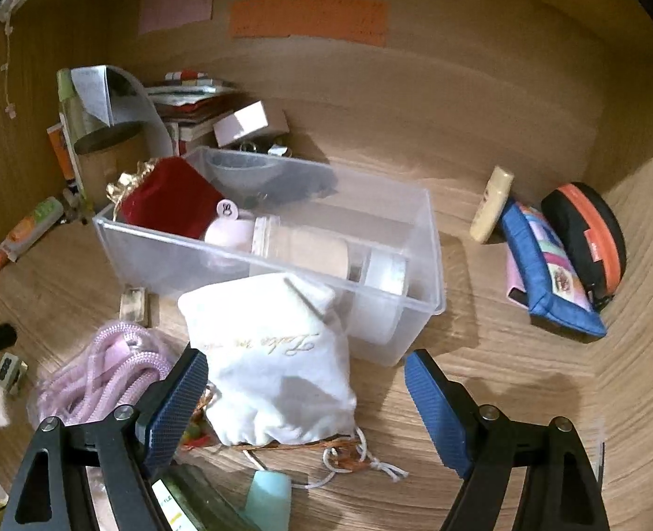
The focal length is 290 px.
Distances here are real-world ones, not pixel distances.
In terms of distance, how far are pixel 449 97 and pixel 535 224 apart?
18.3 centimetres

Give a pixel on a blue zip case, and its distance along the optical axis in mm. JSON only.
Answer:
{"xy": [552, 266], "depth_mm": 222}

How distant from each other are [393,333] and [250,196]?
9.18 inches

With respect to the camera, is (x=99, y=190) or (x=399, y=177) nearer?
(x=99, y=190)

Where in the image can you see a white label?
(180, 521)

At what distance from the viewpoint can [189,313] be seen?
6.22 inches

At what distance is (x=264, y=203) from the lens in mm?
326

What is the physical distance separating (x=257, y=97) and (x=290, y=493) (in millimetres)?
430

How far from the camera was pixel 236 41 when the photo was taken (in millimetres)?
295

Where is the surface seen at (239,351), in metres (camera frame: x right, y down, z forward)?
(-0.045, 0.045, 0.143)

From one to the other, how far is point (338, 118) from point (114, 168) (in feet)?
0.910

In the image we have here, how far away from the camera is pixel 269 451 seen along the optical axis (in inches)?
5.73

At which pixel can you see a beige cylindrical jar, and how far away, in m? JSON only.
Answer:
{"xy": [305, 248], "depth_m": 0.196}

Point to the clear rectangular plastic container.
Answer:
(422, 244)

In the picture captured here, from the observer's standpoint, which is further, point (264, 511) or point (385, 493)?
point (385, 493)

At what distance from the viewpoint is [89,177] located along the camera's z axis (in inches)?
9.32

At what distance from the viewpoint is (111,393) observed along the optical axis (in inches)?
5.08

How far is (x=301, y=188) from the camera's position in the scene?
301mm

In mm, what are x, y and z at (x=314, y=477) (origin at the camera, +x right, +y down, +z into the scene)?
(-5, 124, 136)

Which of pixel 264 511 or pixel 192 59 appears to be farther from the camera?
pixel 192 59

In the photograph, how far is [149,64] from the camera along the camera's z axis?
1.052ft
